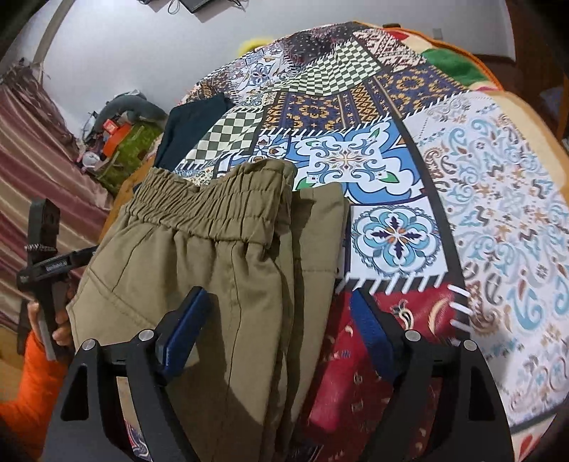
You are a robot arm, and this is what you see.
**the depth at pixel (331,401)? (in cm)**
The distance from the camera to pixel (331,401) is 9 cm.

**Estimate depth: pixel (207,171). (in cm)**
Relative to the camera, pixel (207,171) sits at a depth of 25 cm.

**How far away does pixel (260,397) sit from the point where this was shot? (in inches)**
The estimated depth of pixel (260,397) from the camera is 3 in.

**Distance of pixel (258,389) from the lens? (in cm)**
The depth of pixel (258,389) is 8 cm.

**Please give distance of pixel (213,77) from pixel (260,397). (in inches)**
Between pixel (213,77) and pixel (260,397), the distance is 33 in.

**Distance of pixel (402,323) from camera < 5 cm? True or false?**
false

